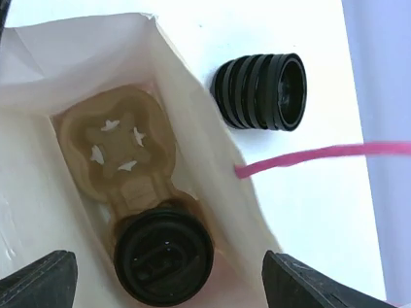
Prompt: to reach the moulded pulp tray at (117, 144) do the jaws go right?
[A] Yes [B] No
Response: [B]

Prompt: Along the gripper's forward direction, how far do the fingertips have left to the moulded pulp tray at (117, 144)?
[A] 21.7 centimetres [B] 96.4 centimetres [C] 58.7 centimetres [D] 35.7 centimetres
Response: [A]

